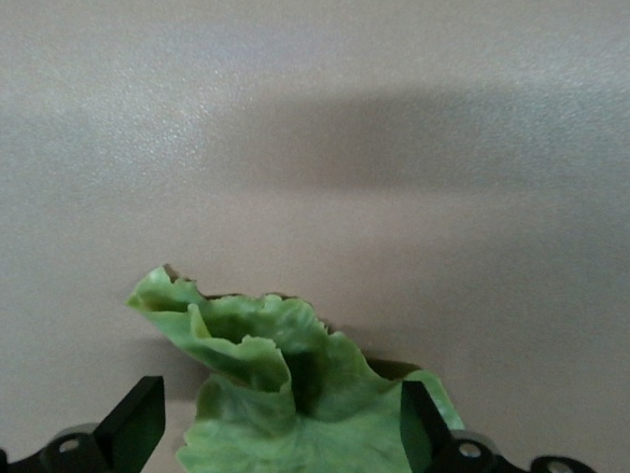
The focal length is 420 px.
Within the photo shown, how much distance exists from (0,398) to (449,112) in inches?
8.08

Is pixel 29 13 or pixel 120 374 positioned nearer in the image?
pixel 29 13

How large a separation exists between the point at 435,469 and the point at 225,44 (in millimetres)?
134

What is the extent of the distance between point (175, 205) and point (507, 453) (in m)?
0.166

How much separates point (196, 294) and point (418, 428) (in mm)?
87

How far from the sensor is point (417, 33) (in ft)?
0.436

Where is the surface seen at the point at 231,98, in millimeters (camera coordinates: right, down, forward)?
(-28, -45, 138)

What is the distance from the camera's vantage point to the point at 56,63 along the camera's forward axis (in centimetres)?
13.5

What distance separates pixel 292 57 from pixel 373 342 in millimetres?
105

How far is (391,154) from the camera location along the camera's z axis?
0.466 ft

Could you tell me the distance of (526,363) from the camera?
0.162m

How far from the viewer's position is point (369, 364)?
0.531 feet

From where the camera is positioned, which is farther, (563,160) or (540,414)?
(540,414)

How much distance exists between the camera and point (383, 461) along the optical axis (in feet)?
0.528

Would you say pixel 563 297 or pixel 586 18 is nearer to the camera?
pixel 586 18

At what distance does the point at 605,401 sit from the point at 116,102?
21.5 cm

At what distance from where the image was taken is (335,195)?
0.478 ft

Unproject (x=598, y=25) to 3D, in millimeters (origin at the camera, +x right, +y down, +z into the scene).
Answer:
(89, -66, 132)

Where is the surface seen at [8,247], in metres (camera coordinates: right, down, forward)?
(-0.113, 0.004, 0.150)

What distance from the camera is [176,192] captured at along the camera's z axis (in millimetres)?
145

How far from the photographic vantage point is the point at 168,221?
148 mm
